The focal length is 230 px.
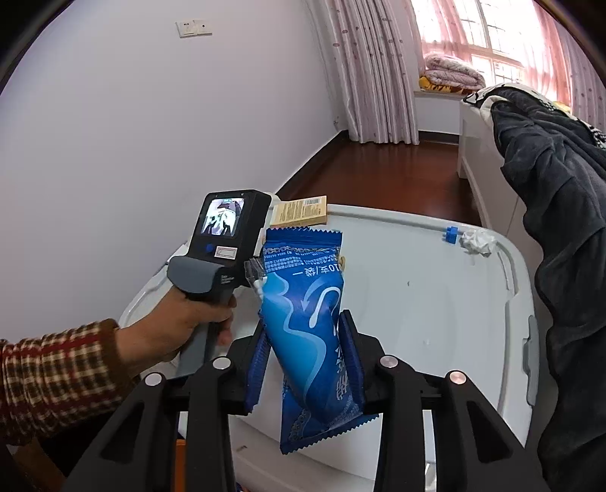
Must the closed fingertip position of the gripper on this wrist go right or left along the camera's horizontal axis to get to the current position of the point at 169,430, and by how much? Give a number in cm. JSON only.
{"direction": "left", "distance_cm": 4.4}

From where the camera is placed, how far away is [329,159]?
5.191 ft

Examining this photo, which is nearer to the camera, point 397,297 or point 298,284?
point 298,284

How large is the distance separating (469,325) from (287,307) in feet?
0.779

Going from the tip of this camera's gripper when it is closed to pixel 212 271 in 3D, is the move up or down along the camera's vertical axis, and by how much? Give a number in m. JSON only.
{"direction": "up", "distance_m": 0.029}

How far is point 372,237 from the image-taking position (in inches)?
14.05

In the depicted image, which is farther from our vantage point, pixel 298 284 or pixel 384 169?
pixel 384 169

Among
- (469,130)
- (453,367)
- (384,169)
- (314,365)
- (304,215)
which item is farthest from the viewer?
(384,169)

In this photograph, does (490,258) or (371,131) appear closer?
(490,258)

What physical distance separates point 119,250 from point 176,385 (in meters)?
0.653

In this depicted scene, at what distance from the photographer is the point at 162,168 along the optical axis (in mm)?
577

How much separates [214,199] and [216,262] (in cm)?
8.5

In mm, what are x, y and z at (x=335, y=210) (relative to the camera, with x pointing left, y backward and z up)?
(-55, -417, 95)

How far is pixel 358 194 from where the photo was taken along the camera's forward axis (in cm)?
118.1

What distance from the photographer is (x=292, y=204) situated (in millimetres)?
436

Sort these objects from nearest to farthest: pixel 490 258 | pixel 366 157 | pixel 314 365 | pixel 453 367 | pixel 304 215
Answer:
pixel 314 365 < pixel 453 367 < pixel 490 258 < pixel 304 215 < pixel 366 157

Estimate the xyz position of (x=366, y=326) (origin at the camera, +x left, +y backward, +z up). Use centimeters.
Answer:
(-7.1, -25.7, -7.4)

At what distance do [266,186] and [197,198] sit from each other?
0.408 metres

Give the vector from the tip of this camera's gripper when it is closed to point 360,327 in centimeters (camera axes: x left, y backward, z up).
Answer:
(-6.3, -12.9, -3.8)

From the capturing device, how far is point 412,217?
35.5cm

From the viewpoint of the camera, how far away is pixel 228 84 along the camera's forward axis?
2.266 feet

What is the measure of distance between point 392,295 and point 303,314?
0.211 meters

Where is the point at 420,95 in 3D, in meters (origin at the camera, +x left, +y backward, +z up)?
(-0.874, -1.271, 1.271)

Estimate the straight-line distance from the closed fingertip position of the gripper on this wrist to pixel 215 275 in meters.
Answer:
0.095

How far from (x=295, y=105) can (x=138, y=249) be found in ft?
3.724

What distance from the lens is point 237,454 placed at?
6.79 inches

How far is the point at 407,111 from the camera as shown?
1333 mm
